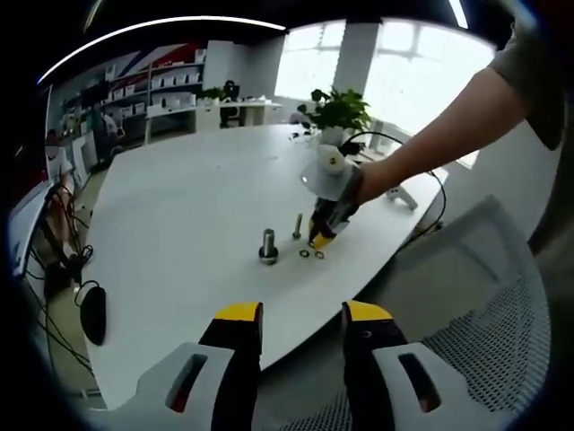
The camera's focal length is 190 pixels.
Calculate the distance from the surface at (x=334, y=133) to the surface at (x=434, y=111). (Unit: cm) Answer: 192.6 centimetres
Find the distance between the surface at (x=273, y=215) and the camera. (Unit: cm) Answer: 45.6 centimetres
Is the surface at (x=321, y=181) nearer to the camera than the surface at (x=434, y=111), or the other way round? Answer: the surface at (x=321, y=181)
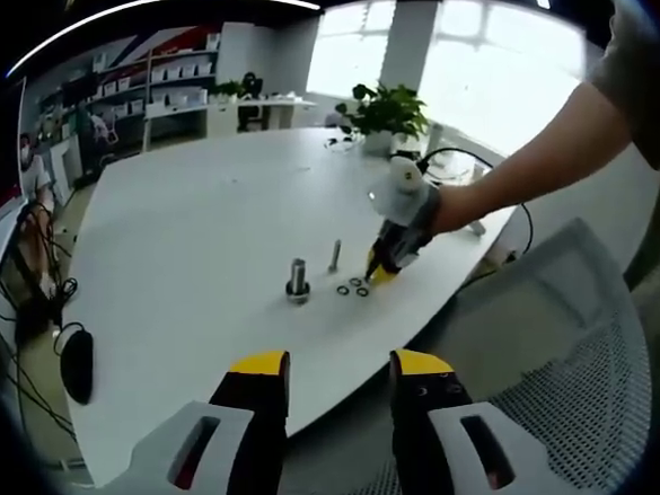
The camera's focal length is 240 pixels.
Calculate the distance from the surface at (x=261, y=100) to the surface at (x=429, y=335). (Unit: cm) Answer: 377.2 centimetres
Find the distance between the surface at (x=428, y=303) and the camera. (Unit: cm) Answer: 37.3 centimetres
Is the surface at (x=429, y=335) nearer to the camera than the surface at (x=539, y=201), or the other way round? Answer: the surface at (x=429, y=335)
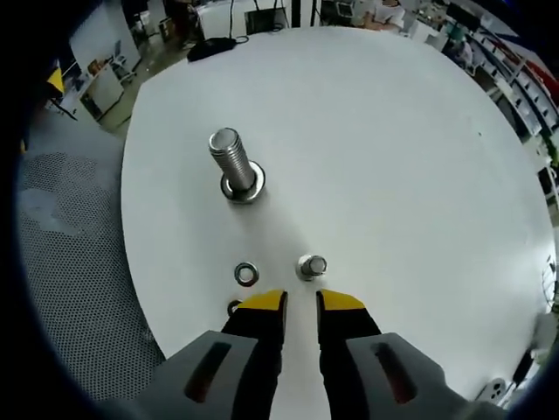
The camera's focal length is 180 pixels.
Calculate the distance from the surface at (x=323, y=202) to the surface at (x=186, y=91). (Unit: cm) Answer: 28.3 centimetres
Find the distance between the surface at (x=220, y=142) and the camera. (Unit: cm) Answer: 9.5 centimetres
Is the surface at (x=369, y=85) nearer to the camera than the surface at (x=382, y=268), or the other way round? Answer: the surface at (x=382, y=268)
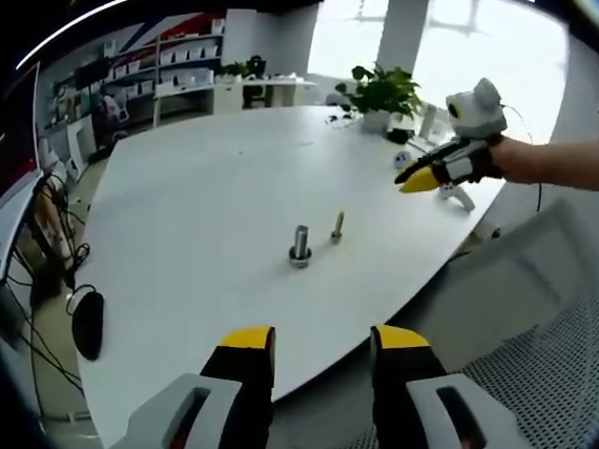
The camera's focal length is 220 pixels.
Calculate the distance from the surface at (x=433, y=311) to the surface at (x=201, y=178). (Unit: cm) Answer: 58.3 centimetres
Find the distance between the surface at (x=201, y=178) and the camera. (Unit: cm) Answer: 52.8 centimetres
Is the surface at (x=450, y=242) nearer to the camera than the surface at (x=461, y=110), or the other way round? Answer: the surface at (x=461, y=110)
